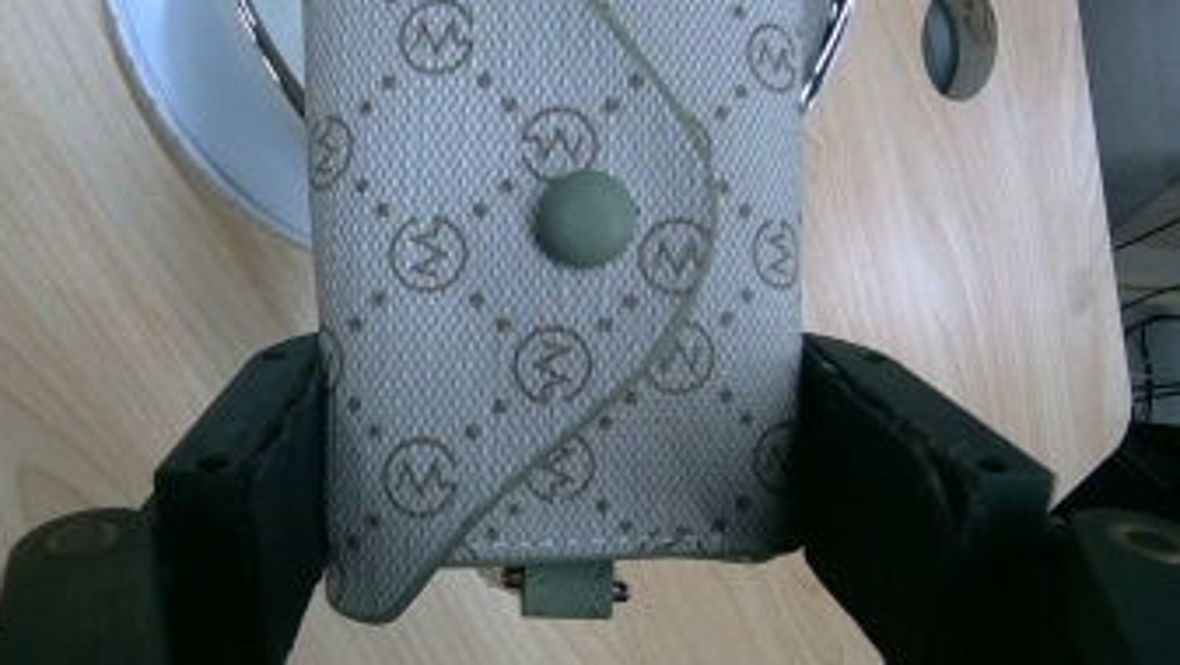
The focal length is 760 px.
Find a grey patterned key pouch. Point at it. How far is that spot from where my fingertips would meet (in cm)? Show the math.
Where the fingertips would meet: at (559, 379), depth ≈ 11.2 cm
Grey patterned key pouch: at (554, 232), depth ≈ 8.1 cm
Ahead = object depth - fingertip depth = 8.1 - 11.2 = -3.1 cm
Right of the fingertips ≈ -0.3 cm
Down from the fingertips ≈ -1.7 cm
Straight-line distance = √(ahead² + right² + down²) = √((-3.1)² + (-0.3)² + (-1.7)²) = 3.5 cm
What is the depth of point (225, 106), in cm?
19.1
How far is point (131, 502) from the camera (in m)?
0.205
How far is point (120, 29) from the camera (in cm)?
17.8
